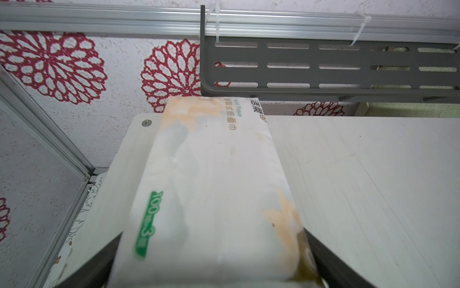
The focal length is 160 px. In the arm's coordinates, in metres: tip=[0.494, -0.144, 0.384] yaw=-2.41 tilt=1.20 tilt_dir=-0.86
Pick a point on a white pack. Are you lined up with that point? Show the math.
White pack: pixel (211, 162)
Spot straight below the gripper: (218, 233)
Offset right in the picture ≈ -0.005 m
Offset up in the picture ≈ 0.029 m
Picture right, in the arm's axes = (cos(yaw), sin(yaw)) = (cos(-2.41), sin(-2.41)) = (-0.744, -0.668)
Picture up, in the arm's axes = (-sin(yaw), cos(yaw)) = (0.668, -0.744)
Move = offset right × picture right + offset up × picture up = -0.005 × (-0.744, -0.668) + 0.029 × (0.668, -0.744) = (0.023, -0.018) m
Target = tip + move = (0.494, -0.144) + (0.023, -0.018) = (0.517, -0.162) m
Length of the move = √(0.023² + (-0.018)²) = 0.029 m
Lined up (within 0.02 m)? 0.029 ≥ 0.02, so no
